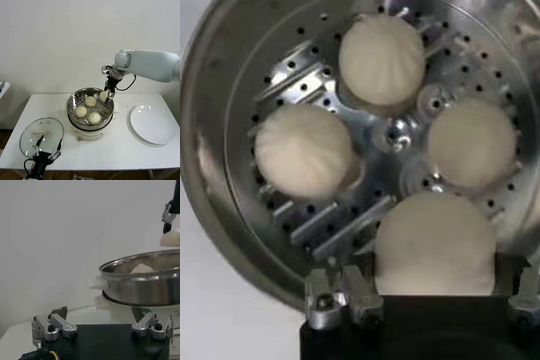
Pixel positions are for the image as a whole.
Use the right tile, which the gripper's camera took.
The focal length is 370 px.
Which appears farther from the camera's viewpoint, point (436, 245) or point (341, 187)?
point (341, 187)

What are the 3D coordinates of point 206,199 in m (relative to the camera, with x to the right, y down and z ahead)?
(-0.098, 0.013, 0.258)

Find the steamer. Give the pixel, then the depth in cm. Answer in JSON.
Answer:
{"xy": [211, 100], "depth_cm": 30.1}

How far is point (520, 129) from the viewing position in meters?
0.33

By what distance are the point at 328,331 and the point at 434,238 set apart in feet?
0.31

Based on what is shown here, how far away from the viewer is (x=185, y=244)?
1.534ft

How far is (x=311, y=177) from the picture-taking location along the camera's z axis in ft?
0.93

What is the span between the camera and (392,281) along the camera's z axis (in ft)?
0.73

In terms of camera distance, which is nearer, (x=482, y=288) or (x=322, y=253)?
(x=482, y=288)

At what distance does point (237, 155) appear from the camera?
0.33 m

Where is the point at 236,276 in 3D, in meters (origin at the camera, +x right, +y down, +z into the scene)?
(-0.142, 0.113, 0.463)

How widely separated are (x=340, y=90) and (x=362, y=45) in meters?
0.05

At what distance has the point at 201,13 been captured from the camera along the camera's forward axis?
50.5cm

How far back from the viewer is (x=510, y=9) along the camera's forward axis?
0.955ft

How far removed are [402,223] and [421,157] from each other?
113 mm

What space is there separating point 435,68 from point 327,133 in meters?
0.13

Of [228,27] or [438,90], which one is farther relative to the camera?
[438,90]

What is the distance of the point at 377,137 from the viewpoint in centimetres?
33.0
